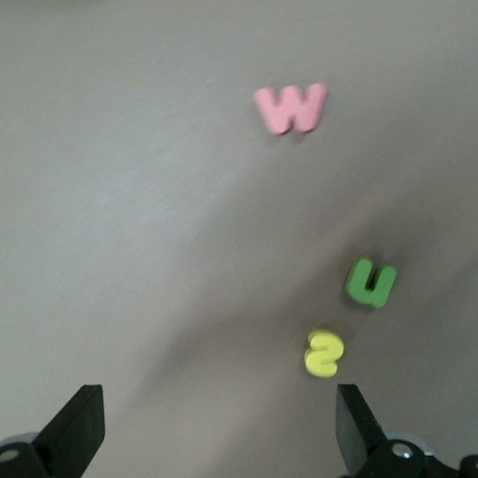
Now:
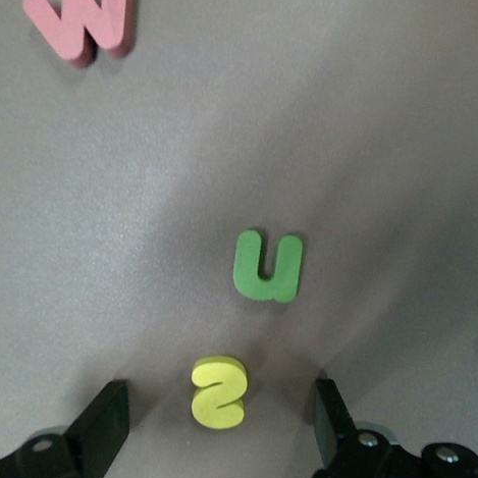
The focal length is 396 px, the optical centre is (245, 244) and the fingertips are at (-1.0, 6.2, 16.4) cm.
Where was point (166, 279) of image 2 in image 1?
[304, 280]
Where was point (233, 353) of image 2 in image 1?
[336, 332]
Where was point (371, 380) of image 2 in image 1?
[416, 366]
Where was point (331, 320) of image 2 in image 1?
[401, 324]
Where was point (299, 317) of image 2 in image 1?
[383, 318]
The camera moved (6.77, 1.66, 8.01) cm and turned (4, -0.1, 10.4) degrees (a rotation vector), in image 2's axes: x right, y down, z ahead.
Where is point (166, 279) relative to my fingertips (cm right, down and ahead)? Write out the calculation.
Match in image 1: (304, 280)
Lens distortion: small
Corrected for the turn = (304, 280) rotated by (-4, 0.1, -10.4) degrees = (313, 297)
Parallax in x = 313 - 166 = 147 px
Pixels from centre = 313 - 245 = 68 px
Depth = (focal length × move right - pixels from centre × move ahead) / parallax = (396 × 6.77 - 68 × 8.01) / 147 = (2680.92 - 544.68) / 147 = 2136.24 / 147 = 14.5 cm
Right of the camera = (x - centre x) × depth / focal length = (166 - 245) × 14.5 / 396 = -2.9 cm
Down from the camera = (y - centre y) × depth / focal length = (279 - 244) × 14.5 / 396 = 1.3 cm
Offset = (right, down, depth) - fingertips = (-2.9, 1.3, 14.5) - (-1.0, 6.2, 16.4) = (-1.9, -4.9, -1.9) cm
Would closing now pinch that exact spot? no
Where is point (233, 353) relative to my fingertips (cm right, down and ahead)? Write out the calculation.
Match in image 1: (336, 332)
Lens distortion: small
Corrected for the turn = (336, 332) rotated by (-4, 0.1, -10.4) degrees = (355, 343)
Parallax in x = 355 - 233 = 122 px
Pixels from centre = 355 - 245 = 110 px
Depth = (focal length × move right - pixels from centre × move ahead) / parallax = (396 × 6.77 - 110 × 8.01) / 122 = (2680.92 - 881.1) / 122 = 1799.82 / 122 = 14.8 cm
Right of the camera = (x - centre x) × depth / focal length = (233 - 245) × 14.8 / 396 = -0.4 cm
Down from the camera = (y - centre y) × depth / focal length = (353 - 244) × 14.8 / 396 = 4.1 cm
Offset = (right, down, depth) - fingertips = (-0.4, 4.1, 14.8) - (-1.0, 6.2, 16.4) = (0.6, -2.1, -1.6) cm
Would closing now pinch that exact spot? no
